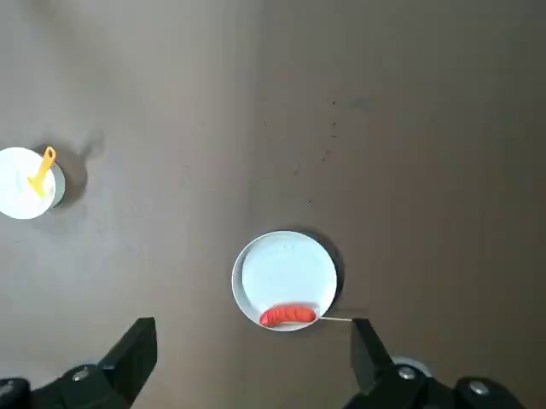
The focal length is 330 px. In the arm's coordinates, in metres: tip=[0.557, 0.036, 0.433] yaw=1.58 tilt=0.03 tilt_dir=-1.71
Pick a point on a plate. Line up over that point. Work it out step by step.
Plate: pixel (286, 273)
Spot straight below the gripper: (277, 209)
Offset right in the picture ≈ 0.015 m
Offset up in the picture ≈ -0.115 m
Picture right, in the arm's axes = (cos(yaw), sin(yaw)) = (cos(1.58), sin(1.58)) = (-0.009, 1.000)
Picture up, in the arm's axes = (-sin(yaw), cos(yaw)) = (-1.000, -0.009)
Move = offset right * picture right + offset up * picture up = 0.015 * (-0.009, 1.000) + (-0.115) * (-1.000, -0.009) = (0.115, 0.016) m
New position = tip + move = (0.557, 0.036) + (0.115, 0.016) = (0.672, 0.052) m
Length of the move = sqrt(0.115^2 + 0.016^2) = 0.116 m
Already lined up (within 0.02 m)? 0.116 >= 0.02, so no
